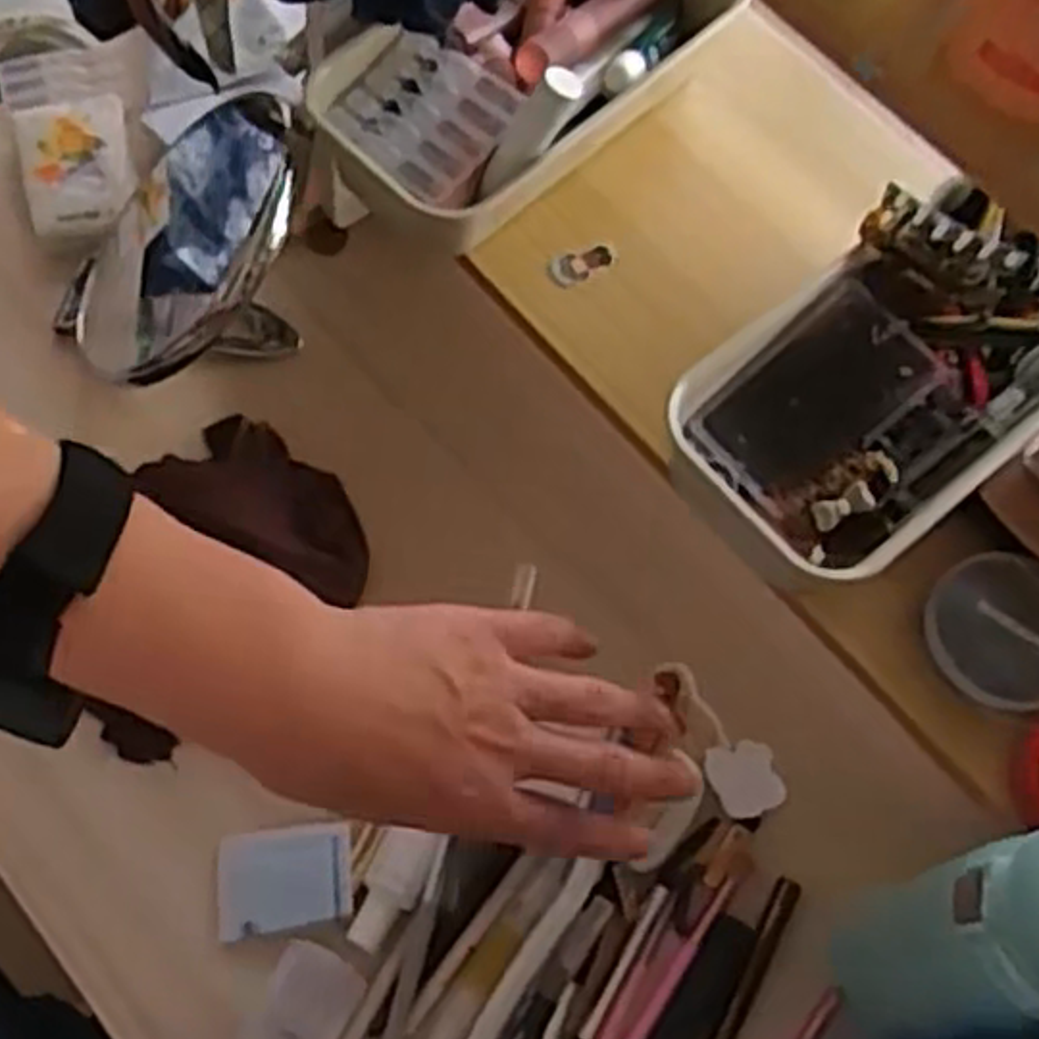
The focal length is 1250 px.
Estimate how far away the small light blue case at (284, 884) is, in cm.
52.0
